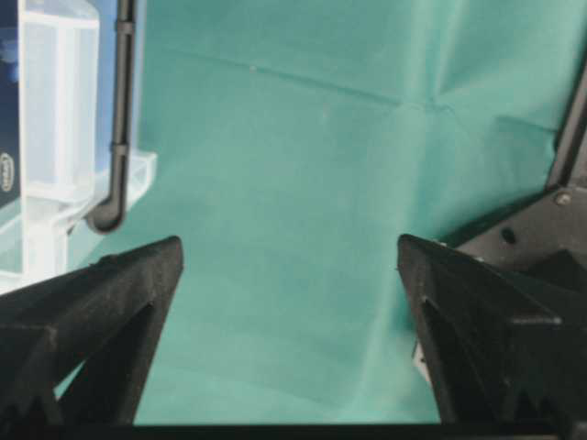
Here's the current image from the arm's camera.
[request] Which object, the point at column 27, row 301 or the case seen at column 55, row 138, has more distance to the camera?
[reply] the case seen at column 55, row 138
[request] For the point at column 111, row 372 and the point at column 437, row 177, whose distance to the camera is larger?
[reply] the point at column 437, row 177
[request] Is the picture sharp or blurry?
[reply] The picture looks somewhat soft and low in resolution, though the main shapes are still clear.
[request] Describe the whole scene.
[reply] The camera looks onto a creased green surface, with two dark gripper fingers reaching in from the lower left and lower right. A blue and white object with a black rod sits at the upper left, and a dark piece of equipment with a long black bar is on the right. The middle of the green surface is empty.
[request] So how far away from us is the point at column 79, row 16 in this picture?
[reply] 221 mm
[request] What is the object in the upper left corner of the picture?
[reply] It is a blue and white object with a black tube or rod running along its right side.
